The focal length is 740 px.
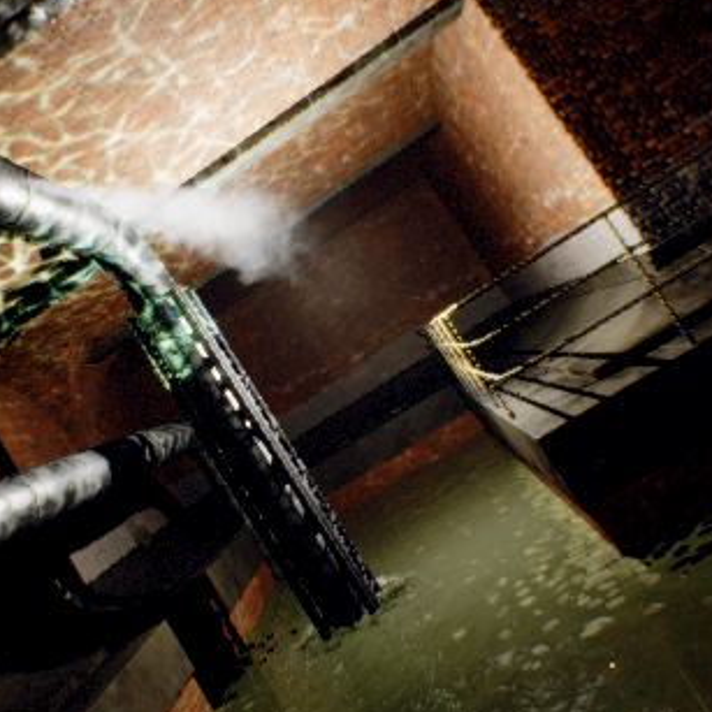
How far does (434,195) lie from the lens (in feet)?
61.7

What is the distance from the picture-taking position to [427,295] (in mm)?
18837

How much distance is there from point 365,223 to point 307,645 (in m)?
10.3

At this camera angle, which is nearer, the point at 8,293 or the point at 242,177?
the point at 8,293

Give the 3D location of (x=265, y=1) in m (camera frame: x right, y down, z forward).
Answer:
(-0.91, -3.43, 7.10)

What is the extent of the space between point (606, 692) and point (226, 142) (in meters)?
9.71

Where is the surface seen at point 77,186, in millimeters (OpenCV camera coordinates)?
(-3140, -1904, 7938)

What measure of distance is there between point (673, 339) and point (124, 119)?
18.7 ft

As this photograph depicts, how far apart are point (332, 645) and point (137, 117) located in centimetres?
636

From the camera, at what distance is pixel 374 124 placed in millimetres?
12837

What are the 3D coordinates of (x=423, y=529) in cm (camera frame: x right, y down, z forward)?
(135, 380, 1668)

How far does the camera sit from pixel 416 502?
54.7ft

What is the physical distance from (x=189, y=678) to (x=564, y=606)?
8911mm

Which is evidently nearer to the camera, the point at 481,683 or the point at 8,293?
the point at 8,293

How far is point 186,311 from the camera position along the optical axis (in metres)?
8.80

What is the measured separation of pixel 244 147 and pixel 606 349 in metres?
4.74

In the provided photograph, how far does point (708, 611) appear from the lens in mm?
6575

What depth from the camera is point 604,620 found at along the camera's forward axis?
18.8 feet

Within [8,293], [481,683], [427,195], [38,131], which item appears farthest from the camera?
[427,195]

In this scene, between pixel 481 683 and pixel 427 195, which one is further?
pixel 427 195

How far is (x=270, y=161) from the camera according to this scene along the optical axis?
11481mm

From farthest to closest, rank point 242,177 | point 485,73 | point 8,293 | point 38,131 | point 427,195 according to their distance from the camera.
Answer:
point 427,195 > point 242,177 > point 485,73 > point 8,293 > point 38,131

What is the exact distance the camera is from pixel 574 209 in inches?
399
